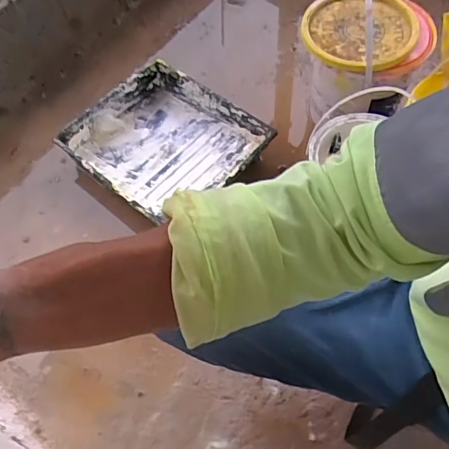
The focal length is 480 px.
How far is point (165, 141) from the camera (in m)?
0.923
